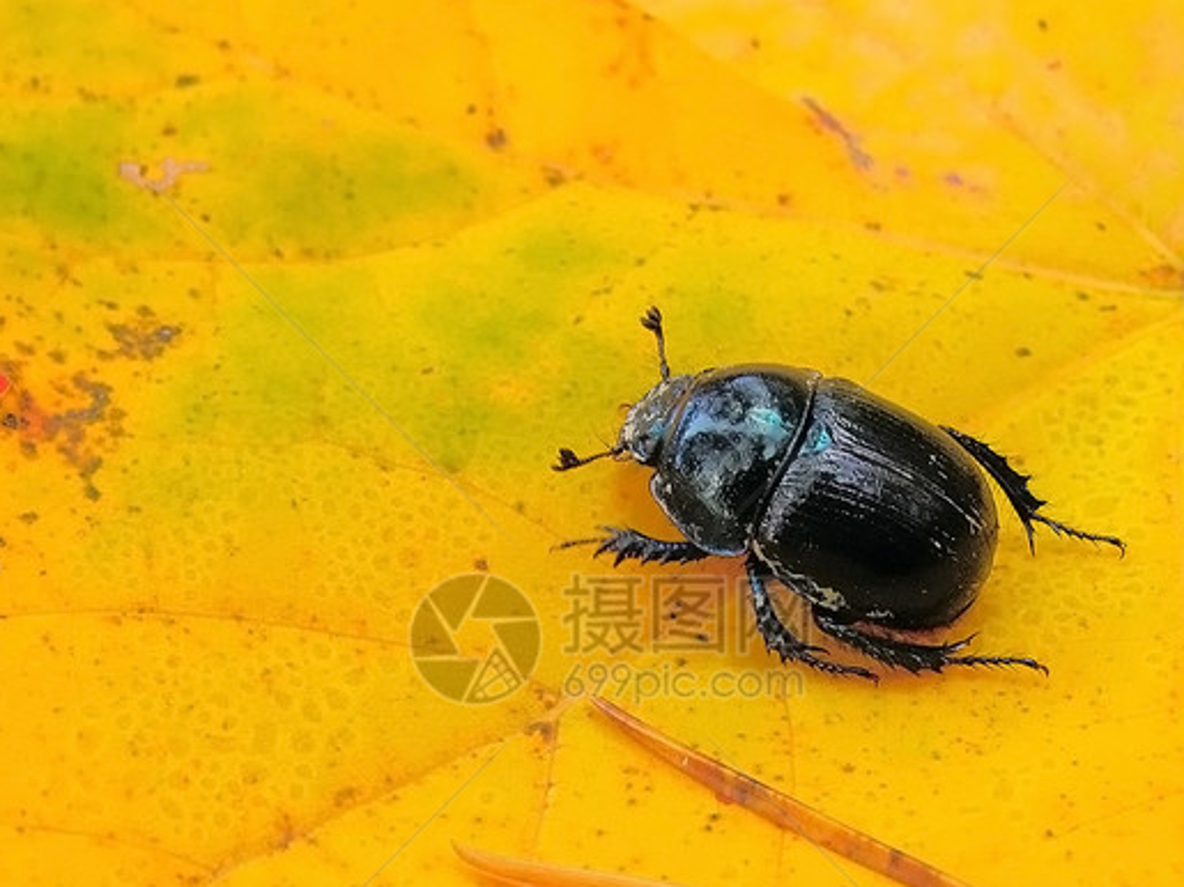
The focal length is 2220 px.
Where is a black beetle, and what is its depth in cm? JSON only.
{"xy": [824, 504], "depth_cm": 10.5}
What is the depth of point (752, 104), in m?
0.10
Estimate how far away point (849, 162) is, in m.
0.10
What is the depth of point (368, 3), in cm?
9.5
